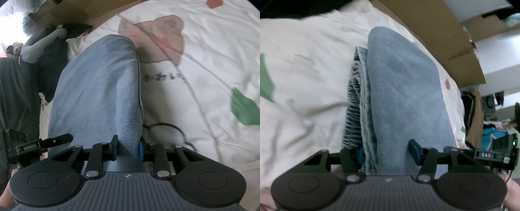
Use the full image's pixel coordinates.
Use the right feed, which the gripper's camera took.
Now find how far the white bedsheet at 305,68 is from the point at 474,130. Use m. It's about 0.764 m.
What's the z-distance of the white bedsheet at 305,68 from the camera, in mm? It's roughly 139 mm from the lens.
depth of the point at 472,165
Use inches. 2.3 in or so.
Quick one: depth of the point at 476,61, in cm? It's about 46.6 cm away.
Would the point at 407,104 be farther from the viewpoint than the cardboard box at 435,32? no
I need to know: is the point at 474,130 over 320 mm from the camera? yes
